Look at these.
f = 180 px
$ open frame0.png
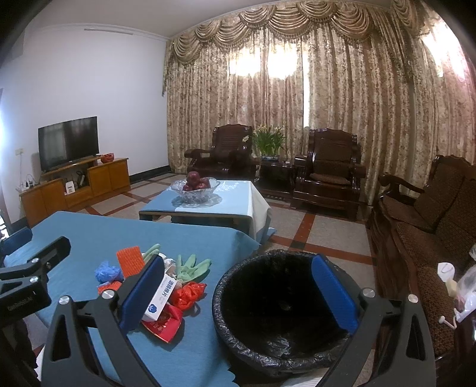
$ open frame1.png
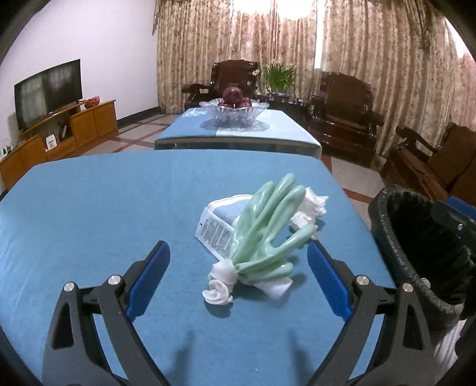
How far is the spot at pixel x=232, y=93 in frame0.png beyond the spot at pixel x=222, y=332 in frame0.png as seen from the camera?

250.2cm.

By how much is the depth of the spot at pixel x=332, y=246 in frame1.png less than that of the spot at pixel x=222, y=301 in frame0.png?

11.7cm.

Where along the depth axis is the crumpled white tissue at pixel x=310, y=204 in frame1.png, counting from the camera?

23.4cm.

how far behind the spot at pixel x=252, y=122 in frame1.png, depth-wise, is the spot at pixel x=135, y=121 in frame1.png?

221.2cm.

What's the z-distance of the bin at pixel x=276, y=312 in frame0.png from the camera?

48.6cm.

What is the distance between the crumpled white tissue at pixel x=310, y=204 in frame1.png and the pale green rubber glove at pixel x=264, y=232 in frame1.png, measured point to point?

9.5cm.

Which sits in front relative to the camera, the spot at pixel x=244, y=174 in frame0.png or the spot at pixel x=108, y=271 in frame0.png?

The spot at pixel x=108, y=271 in frame0.png.

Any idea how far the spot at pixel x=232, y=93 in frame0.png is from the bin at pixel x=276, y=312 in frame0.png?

321.6cm.

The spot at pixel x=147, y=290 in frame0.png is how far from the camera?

8.9cm.

